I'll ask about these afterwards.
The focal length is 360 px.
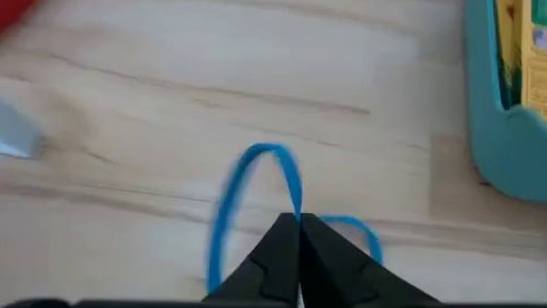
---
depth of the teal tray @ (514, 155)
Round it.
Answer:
15 cm.
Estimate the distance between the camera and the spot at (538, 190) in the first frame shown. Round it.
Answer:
15 cm.
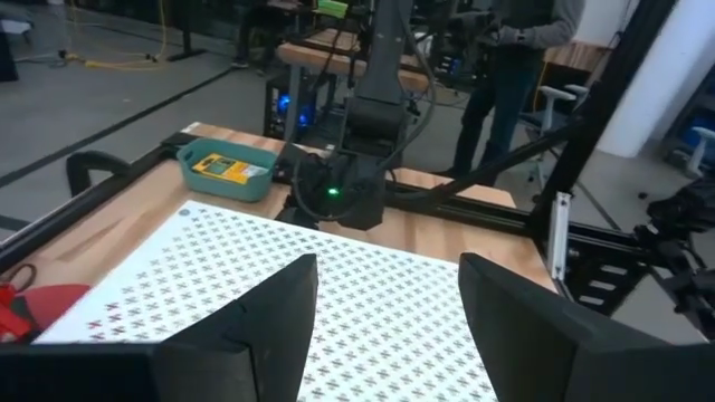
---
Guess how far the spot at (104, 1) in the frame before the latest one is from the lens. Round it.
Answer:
22 cm.
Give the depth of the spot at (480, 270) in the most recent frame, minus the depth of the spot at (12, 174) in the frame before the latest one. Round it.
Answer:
-9 cm.
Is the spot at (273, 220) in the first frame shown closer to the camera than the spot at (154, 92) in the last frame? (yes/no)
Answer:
Yes.
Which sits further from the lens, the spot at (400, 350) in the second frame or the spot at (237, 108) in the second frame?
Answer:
The spot at (237, 108) in the second frame.
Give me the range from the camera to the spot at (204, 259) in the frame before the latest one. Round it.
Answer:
16 cm.
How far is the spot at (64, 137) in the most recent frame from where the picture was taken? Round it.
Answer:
218 cm.
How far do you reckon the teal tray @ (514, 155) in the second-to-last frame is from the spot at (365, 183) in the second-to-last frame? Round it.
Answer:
6 cm.
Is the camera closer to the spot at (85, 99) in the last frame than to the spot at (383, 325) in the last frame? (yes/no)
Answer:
No.
